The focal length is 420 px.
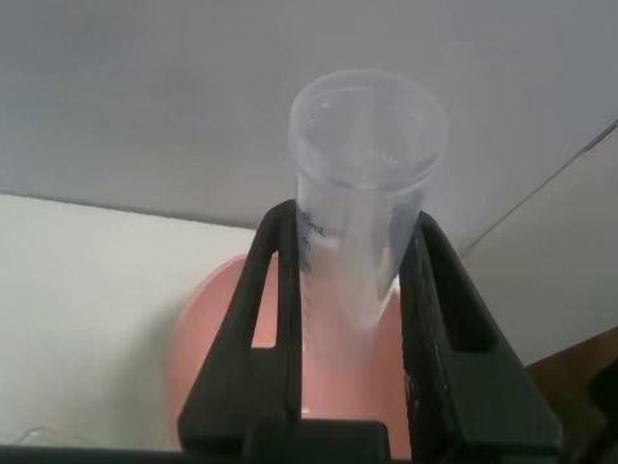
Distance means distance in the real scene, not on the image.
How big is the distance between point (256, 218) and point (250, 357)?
0.250 m

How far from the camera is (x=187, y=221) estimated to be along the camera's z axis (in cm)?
31.6

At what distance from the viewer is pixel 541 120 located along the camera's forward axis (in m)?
0.267

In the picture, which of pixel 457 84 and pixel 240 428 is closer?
pixel 240 428

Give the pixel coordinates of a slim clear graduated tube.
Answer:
[368,168]

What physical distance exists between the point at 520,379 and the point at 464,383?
0.010 meters

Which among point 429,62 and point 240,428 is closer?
point 240,428

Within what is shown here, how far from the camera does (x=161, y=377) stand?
250 millimetres

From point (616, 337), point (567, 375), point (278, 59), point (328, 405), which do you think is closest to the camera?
point (278, 59)

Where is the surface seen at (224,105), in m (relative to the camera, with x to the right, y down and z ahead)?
(-0.048, -0.072, 0.237)

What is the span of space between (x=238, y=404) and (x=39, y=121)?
0.235 metres

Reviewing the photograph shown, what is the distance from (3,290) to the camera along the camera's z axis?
9.70 inches

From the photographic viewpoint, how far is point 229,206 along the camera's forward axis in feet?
1.023

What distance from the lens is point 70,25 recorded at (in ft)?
0.637

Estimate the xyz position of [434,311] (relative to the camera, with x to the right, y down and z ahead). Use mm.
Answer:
(26, 17, 87)

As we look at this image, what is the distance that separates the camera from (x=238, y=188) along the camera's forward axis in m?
0.297

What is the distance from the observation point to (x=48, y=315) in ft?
0.812

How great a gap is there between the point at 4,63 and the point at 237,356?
215 mm
